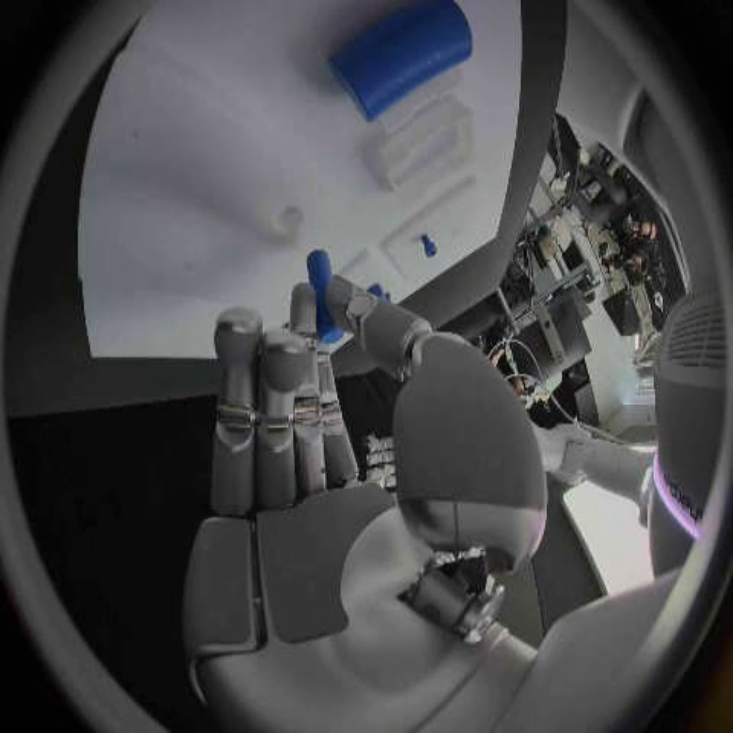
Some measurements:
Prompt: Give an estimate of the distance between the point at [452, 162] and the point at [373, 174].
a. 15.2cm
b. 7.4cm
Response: b

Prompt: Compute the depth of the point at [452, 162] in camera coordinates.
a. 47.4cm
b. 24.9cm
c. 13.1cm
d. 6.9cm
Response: c

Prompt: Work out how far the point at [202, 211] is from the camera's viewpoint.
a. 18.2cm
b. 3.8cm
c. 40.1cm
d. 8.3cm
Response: d

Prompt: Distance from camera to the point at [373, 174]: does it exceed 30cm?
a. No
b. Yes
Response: a

